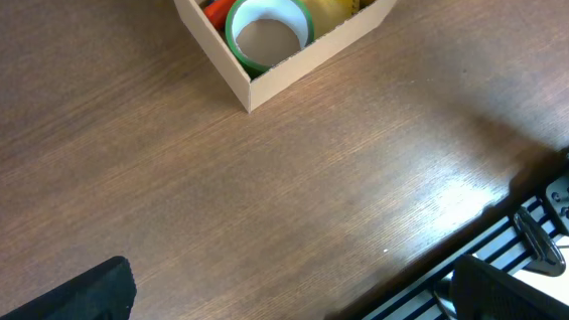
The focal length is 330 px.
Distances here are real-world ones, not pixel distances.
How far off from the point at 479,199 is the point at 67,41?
19.80 inches

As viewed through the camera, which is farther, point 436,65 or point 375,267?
point 436,65

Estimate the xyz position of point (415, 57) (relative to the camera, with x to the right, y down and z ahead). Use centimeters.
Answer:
(16.2, -12.6, 39.5)

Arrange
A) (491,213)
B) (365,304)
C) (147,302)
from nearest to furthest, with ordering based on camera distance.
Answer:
(147,302)
(365,304)
(491,213)

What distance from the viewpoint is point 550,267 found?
370 millimetres

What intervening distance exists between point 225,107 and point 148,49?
0.105 m

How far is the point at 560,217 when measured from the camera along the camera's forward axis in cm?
36.5

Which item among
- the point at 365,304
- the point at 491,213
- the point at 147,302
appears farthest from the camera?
the point at 491,213

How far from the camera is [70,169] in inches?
13.56

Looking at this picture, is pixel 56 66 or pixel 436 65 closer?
pixel 56 66

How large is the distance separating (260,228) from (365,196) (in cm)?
12.4

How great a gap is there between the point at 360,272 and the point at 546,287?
237 mm

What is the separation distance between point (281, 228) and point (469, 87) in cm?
29.2

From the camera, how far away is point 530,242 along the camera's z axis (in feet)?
1.195

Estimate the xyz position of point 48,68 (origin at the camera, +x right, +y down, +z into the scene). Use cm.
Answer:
(-24.9, -9.7, 35.2)

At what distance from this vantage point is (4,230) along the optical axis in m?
0.333

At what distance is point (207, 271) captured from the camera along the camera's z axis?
348mm

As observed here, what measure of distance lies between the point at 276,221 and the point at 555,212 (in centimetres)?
32.5

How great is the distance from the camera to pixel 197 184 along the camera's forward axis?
356 millimetres

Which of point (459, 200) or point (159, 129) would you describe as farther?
point (459, 200)

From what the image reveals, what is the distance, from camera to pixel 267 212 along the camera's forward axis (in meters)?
0.360

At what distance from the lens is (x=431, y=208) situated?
0.379 meters

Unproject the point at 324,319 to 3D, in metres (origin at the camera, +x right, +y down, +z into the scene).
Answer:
(0.044, 0.174, 0.356)
